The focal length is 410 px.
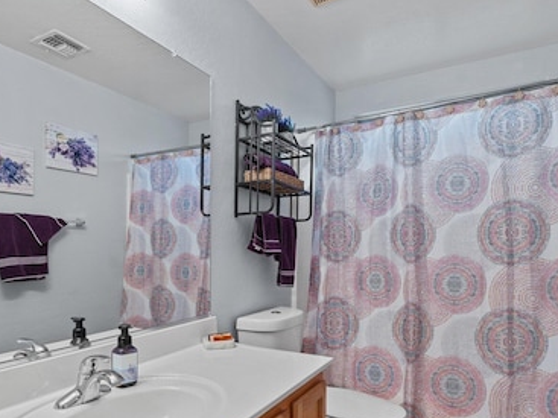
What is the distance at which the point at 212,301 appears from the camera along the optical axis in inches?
65.0

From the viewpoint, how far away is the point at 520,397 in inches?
71.9

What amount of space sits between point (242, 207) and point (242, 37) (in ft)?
2.67

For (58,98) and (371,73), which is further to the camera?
(371,73)

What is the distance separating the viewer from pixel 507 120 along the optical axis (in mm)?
1971

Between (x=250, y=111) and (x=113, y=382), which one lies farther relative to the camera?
(x=250, y=111)

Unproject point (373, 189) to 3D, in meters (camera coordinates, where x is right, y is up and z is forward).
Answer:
(0.47, 0.09, 2.18)

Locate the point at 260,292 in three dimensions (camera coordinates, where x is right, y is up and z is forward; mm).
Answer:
(-103, -438, 2066)

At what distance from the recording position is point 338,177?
2.26 m

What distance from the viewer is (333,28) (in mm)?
2348

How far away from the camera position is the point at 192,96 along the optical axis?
1.61 m

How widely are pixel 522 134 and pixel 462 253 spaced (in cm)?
57

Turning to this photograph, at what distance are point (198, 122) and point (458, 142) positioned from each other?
4.07ft

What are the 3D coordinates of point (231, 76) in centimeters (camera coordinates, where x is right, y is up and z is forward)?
(-22, 59, 191)

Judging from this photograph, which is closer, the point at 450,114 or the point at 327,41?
the point at 450,114

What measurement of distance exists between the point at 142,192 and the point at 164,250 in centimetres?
23

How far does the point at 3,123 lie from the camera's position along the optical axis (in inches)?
36.7

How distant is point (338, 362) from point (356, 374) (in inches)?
4.3

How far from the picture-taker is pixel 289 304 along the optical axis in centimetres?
236

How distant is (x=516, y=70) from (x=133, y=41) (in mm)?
2362

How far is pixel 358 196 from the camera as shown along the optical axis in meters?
2.20

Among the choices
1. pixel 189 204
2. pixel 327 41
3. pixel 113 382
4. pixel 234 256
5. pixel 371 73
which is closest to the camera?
pixel 113 382

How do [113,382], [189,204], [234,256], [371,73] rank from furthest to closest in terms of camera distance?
[371,73] → [234,256] → [189,204] → [113,382]
